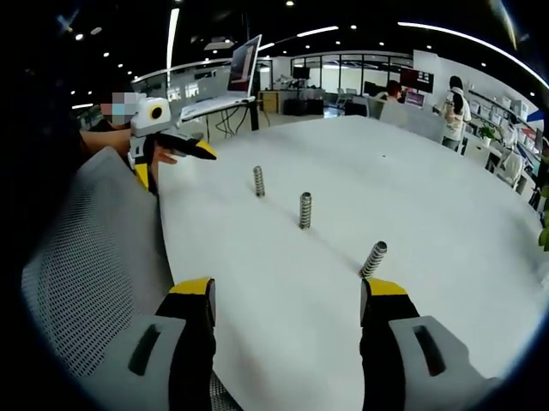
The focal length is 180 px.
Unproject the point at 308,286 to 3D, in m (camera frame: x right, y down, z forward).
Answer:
(0.030, 0.095, 0.191)

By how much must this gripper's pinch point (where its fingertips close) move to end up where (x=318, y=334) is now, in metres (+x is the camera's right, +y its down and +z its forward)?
(0.032, 0.069, 0.018)

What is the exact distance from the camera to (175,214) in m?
0.307

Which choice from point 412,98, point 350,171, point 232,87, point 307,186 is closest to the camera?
point 307,186

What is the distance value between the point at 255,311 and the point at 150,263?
187 mm

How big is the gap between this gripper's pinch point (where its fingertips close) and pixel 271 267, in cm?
9.2

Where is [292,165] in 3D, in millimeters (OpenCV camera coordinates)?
(27, -92, 440)

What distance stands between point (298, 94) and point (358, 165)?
5.512 m

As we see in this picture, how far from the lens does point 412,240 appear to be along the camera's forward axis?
22.8 cm

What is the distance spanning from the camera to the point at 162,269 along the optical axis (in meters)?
0.218

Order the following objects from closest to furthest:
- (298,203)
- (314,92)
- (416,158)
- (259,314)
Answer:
(259,314), (298,203), (416,158), (314,92)

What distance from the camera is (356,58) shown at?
12.962 feet

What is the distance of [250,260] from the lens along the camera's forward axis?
0.735 feet

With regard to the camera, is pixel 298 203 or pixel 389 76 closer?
pixel 298 203

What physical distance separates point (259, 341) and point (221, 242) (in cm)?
14.9

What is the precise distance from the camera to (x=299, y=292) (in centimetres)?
18.5

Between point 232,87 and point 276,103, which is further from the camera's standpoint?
point 276,103

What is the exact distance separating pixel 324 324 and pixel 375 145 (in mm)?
617

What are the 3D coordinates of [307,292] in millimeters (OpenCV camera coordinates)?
(28, 100, 185)

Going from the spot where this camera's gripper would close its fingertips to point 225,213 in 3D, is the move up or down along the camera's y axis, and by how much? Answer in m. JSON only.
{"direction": "up", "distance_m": 0.044}

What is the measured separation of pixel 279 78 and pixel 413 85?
4.326 meters

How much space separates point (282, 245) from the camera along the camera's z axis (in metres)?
0.243

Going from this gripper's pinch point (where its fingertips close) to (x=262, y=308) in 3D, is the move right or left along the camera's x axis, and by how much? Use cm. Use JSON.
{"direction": "left", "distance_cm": 2.5}

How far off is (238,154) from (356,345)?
0.528m

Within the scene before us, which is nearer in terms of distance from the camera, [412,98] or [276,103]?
[412,98]

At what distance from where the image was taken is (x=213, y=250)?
0.239 meters

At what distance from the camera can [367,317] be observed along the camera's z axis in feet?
0.240
